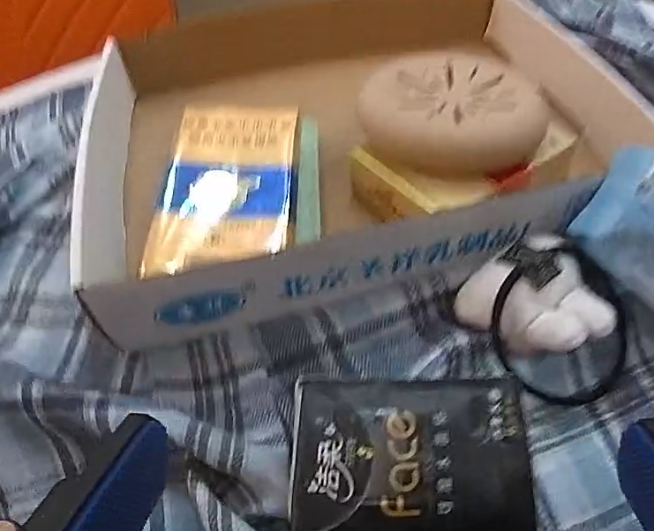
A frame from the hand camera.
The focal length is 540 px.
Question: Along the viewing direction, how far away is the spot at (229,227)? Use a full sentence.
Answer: The depth at the spot at (229,227) is 190 millimetres.

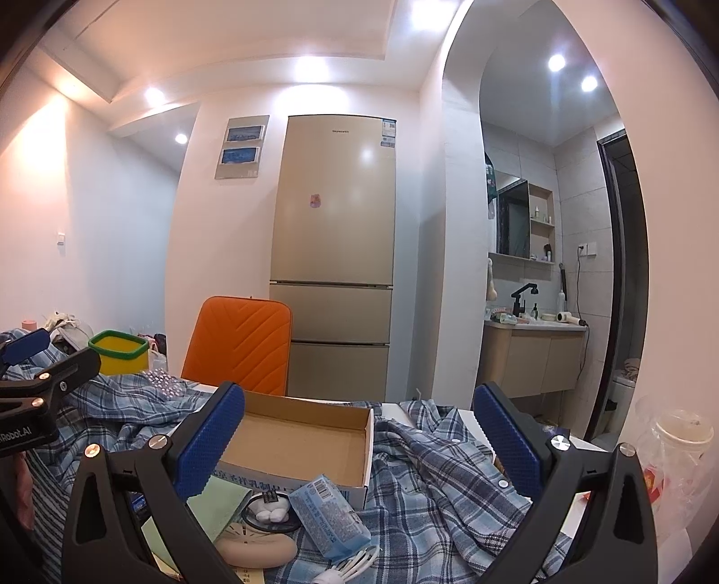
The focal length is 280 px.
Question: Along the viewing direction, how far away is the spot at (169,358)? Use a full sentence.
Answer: The depth at the spot at (169,358) is 1592 millimetres.

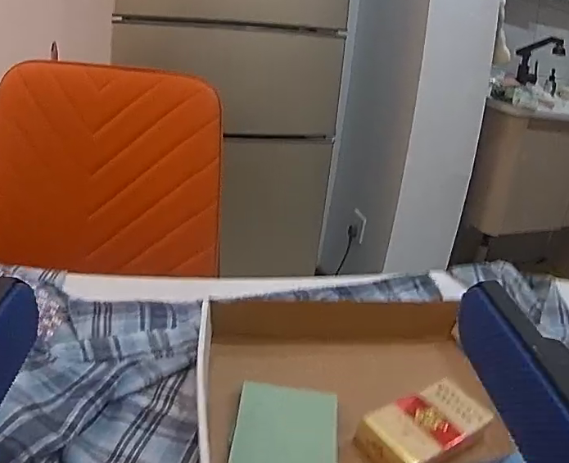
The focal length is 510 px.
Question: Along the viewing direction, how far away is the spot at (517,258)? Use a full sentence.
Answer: The depth at the spot at (517,258) is 2184 millimetres.

